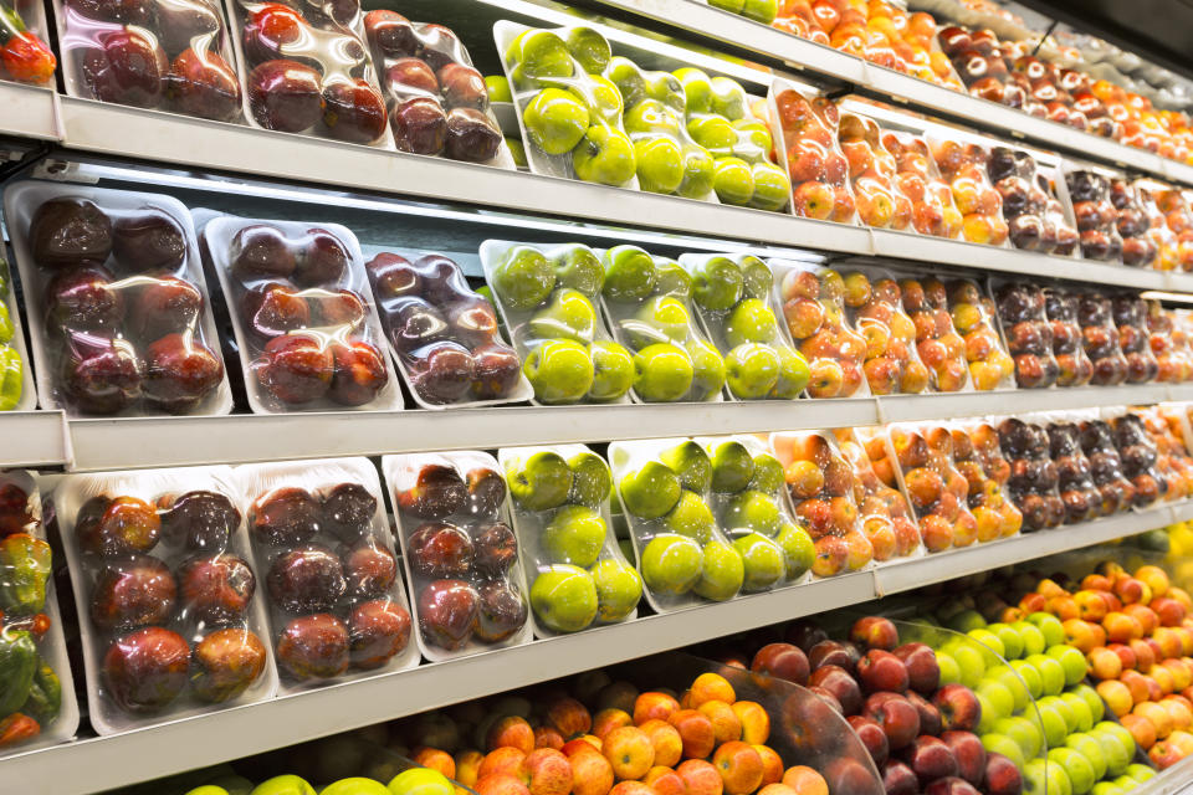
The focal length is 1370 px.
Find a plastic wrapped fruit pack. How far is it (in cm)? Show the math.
Location: (163, 595)
Edge pixels: (136, 473), (190, 714)
Apparent span = sqrt((190 - 136)^2 + (714 - 473)^2) = 247 px
Physical span: about 21.5 cm
Depth = focal length * physical span / apparent span = 1370 * 21.5 / 247 = 119.3 cm
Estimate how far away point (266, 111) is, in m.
1.292
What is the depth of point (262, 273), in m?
1.331
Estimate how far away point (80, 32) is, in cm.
119.3
